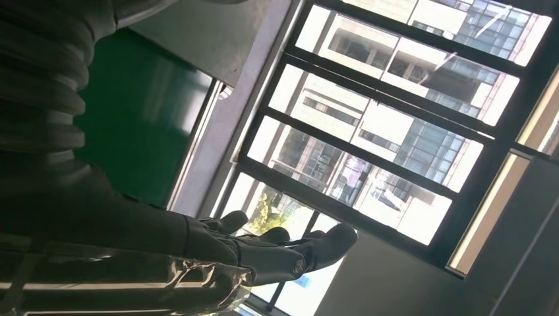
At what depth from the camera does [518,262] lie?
193.4 centimetres

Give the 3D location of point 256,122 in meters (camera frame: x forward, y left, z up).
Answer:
(2.534, 0.195, 0.354)

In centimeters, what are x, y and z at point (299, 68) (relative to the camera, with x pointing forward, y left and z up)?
(250.9, -18.6, 82.4)

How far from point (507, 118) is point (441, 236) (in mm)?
978

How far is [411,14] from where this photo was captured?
2314mm

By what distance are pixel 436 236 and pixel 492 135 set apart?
85.1 centimetres

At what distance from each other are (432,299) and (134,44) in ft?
8.328

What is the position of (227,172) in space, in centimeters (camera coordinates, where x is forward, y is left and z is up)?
(238.1, 42.6, -8.7)

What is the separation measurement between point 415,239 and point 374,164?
0.669 metres

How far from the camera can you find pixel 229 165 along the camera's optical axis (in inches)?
93.69

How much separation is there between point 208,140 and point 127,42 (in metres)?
1.619

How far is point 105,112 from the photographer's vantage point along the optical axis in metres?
0.434

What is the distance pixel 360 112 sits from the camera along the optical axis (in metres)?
2.381

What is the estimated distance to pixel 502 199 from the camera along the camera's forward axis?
203.9cm

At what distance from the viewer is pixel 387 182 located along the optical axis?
2.305m

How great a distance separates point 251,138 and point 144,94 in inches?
80.65

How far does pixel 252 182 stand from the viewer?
2.595m

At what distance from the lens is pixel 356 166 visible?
237.3 cm
